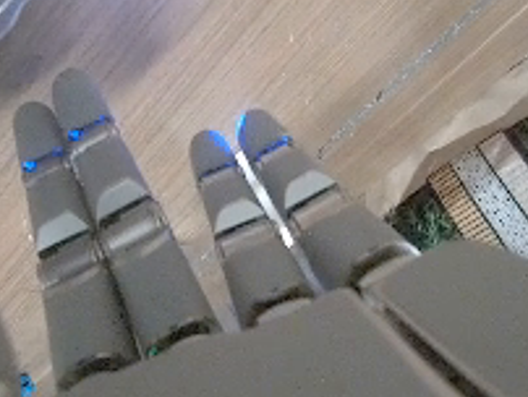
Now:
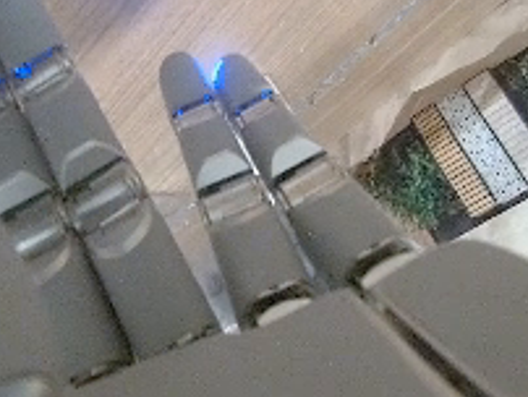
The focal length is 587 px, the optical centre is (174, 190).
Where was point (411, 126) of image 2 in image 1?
[427, 186]
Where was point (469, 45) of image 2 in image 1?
[481, 107]
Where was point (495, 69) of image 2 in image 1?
[509, 130]
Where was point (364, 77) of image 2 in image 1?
[375, 134]
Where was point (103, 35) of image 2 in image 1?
[108, 77]
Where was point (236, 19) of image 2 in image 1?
[238, 68]
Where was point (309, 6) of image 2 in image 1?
[310, 60]
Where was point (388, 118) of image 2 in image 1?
[403, 178]
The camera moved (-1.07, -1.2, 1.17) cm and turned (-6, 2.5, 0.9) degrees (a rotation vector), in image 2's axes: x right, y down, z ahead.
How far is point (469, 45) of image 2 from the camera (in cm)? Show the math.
In image 1: (481, 107)
Lens distortion: small, but non-square pixels can throw off triangulation
Estimated depth ≈ 62.3 cm
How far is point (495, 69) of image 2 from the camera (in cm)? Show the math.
In image 1: (509, 130)
Lens distortion: small, but non-square pixels can throw off triangulation
Estimated depth ≈ 60.8 cm
